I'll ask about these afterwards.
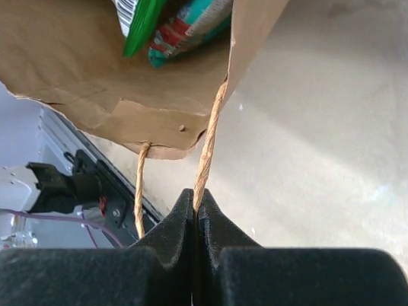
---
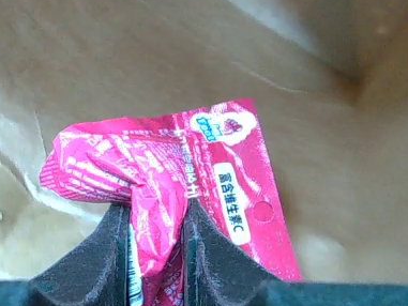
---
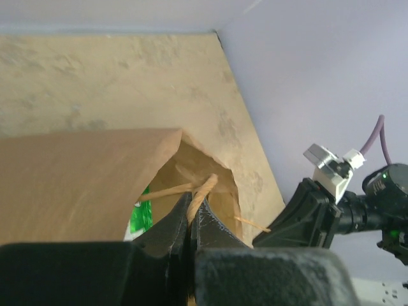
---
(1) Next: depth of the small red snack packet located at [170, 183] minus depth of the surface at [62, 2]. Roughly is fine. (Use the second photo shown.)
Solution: -22 cm
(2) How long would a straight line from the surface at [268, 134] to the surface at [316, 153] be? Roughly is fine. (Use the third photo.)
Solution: 57 cm
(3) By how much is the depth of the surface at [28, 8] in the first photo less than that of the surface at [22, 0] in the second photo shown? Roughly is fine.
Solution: 11 cm
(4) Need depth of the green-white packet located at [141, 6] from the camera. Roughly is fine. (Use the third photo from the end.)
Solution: 20 cm
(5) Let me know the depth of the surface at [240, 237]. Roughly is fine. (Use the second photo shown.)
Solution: 15 cm
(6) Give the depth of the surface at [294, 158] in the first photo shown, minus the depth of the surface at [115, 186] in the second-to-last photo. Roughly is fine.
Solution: 24 cm
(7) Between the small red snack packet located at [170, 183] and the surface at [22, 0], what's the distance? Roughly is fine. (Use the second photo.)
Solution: 28 cm
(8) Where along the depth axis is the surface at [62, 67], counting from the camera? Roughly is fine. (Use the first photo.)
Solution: 21 cm
